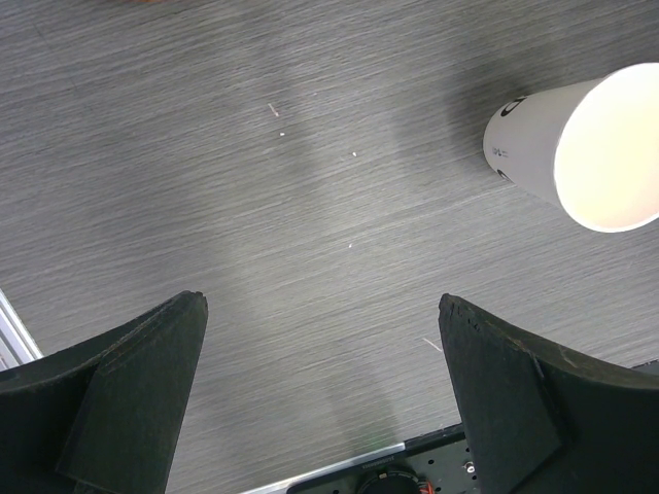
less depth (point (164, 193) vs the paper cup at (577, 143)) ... The paper cup at (577, 143).
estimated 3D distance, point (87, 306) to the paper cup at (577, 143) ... 0.359 metres.
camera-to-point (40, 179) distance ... 0.288 metres.
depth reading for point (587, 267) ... 0.363 metres.
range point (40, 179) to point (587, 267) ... 0.452 metres.
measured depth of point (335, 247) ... 0.329 metres.
